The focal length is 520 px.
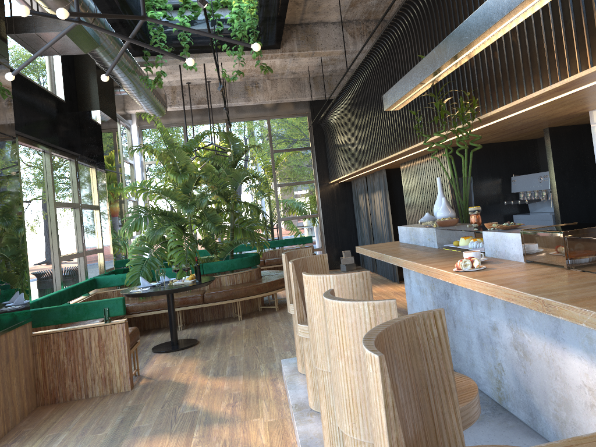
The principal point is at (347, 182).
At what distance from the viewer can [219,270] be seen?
771 centimetres

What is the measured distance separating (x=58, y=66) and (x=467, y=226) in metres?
6.11

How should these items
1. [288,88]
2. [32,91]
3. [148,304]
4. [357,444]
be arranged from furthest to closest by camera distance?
1. [288,88]
2. [148,304]
3. [32,91]
4. [357,444]

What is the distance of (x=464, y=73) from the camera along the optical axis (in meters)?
4.60

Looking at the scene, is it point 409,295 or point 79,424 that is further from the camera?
point 409,295

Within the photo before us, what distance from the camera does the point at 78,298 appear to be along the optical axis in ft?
22.4

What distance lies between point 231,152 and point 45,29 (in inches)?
162

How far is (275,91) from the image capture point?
11541 millimetres

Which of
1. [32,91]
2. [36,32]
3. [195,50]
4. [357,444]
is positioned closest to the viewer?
[357,444]

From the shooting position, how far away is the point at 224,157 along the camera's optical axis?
1210 centimetres

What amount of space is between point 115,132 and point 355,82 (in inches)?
158

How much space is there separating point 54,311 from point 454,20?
4.45m

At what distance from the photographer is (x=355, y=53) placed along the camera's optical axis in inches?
341

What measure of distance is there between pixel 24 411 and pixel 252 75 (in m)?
7.97

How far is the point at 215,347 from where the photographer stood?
5.98m

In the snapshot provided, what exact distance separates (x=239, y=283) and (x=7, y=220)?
3866 mm

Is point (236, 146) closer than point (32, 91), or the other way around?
point (32, 91)

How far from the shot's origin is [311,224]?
1237 cm

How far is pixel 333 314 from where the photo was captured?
1.85 meters

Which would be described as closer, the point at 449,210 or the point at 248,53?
the point at 449,210

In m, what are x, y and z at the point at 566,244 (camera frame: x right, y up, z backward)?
(0.98, -0.28, -2.31)

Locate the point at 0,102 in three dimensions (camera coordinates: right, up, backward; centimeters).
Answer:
(-300, 69, -446)

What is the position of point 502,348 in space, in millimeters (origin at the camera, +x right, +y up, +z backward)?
(910, -979, -3035)
